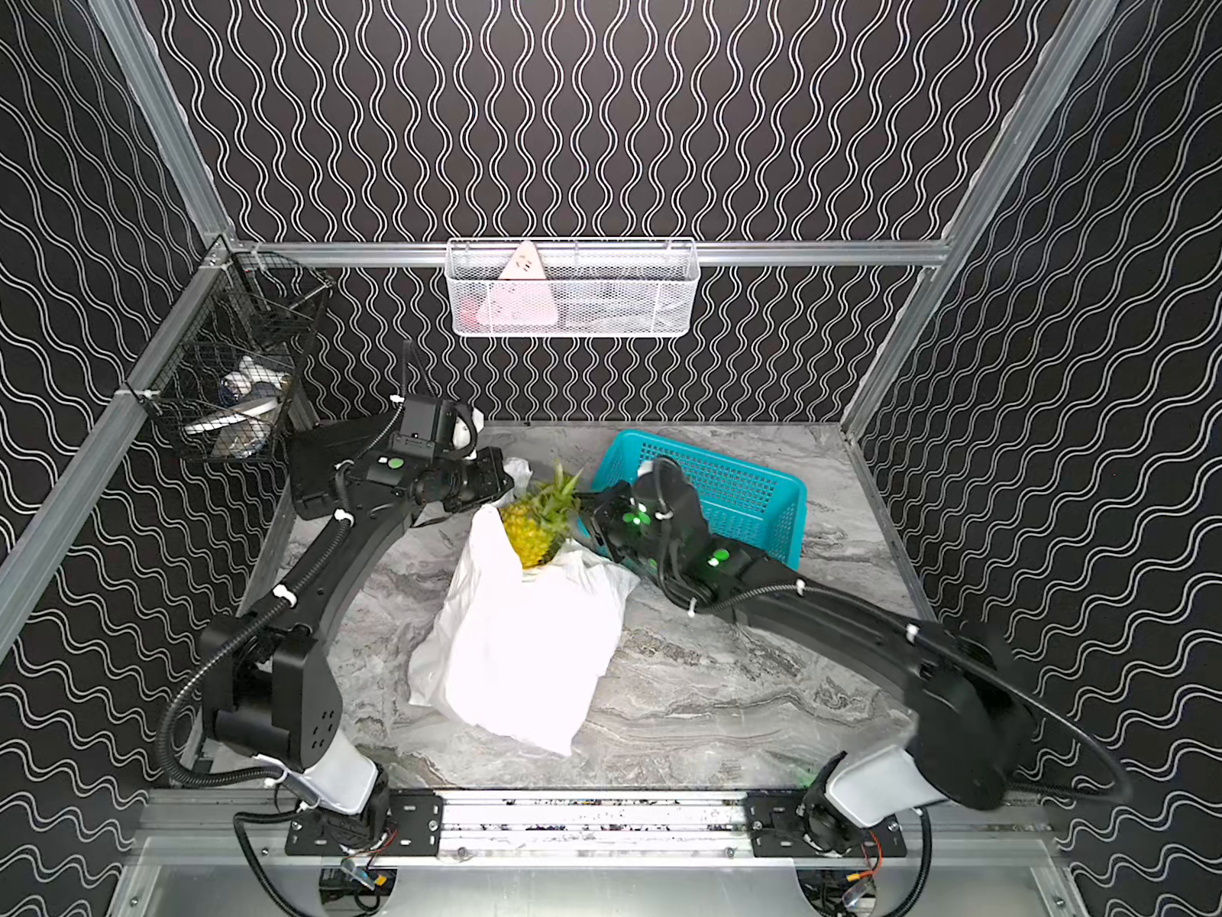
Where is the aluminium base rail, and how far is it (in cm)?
(506, 826), 77.3 cm
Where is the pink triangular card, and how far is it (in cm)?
(521, 293), 91.2 cm
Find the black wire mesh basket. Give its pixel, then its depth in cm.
(224, 384), 85.8 cm
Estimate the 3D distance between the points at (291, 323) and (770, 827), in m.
1.02
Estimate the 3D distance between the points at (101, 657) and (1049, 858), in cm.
122.7
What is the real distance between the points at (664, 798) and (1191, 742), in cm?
56.6
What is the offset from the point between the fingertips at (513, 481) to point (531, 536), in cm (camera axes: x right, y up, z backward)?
2.8, -7.8, 3.8
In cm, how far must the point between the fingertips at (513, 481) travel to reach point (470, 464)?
12.2
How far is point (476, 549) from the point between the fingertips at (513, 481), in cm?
13.1
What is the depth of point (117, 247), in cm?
72.0
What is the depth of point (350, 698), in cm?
87.0
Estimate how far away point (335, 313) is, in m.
1.07
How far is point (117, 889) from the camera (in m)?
0.72
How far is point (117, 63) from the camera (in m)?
0.73
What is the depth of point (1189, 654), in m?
0.58
